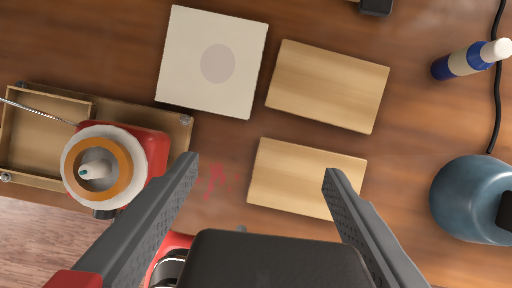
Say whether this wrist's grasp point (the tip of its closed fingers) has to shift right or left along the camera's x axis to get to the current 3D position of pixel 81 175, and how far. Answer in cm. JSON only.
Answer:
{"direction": "left", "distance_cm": 18.4}

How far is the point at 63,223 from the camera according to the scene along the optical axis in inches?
50.16

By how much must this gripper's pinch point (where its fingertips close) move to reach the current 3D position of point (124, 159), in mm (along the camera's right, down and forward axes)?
(-148, -1, 116)

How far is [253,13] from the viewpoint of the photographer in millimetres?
377

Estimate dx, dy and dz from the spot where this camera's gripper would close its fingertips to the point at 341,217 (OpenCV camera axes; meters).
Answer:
(0.039, 0.018, -0.041)

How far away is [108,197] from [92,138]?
6.7 centimetres

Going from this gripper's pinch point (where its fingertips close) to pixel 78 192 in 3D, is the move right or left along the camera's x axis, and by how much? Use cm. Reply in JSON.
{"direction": "left", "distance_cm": 20.0}

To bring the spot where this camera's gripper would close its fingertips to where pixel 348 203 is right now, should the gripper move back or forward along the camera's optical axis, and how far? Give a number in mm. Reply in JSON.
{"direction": "back", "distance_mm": 42}

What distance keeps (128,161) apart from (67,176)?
0.069 meters

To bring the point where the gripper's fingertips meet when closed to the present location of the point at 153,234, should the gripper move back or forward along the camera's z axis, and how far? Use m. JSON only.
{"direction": "back", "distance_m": 0.069}

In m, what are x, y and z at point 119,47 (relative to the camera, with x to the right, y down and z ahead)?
(-0.201, -0.142, 0.381)

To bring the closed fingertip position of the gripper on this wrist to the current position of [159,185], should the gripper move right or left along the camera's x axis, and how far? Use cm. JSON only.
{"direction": "left", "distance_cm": 4.8}

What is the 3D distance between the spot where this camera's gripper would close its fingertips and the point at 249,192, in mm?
217

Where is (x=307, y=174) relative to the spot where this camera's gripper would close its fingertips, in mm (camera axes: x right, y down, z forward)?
(71, 26, 208)

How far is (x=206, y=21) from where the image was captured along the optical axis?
0.366m

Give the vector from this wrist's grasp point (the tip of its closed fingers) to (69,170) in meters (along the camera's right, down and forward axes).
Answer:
(-0.209, 0.011, 0.117)

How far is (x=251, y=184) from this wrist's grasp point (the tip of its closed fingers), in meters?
0.214

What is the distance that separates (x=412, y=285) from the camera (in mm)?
81

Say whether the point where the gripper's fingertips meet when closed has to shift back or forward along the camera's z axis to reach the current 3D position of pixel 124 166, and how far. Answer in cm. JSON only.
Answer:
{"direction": "forward", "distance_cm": 11.7}

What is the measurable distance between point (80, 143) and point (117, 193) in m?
0.068
